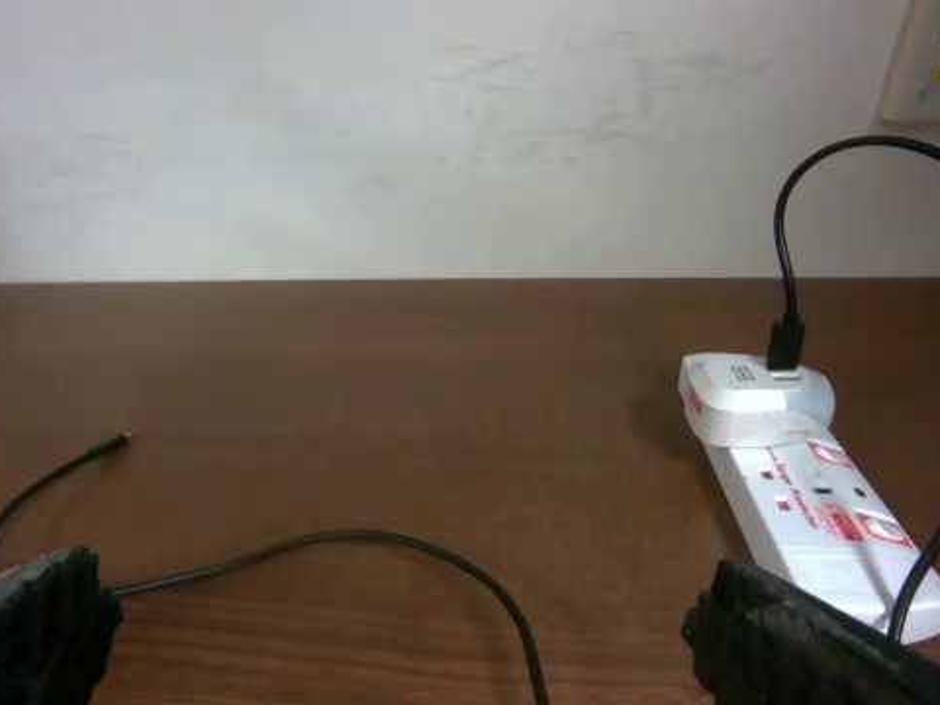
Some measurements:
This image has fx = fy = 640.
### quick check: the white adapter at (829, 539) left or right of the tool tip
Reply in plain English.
Looks like right.

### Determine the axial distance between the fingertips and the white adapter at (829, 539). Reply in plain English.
6.0 in in the pointing direction.

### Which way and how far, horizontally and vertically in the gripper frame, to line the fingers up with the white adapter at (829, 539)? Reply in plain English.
Move 7.4 in right and 4.9 in down.

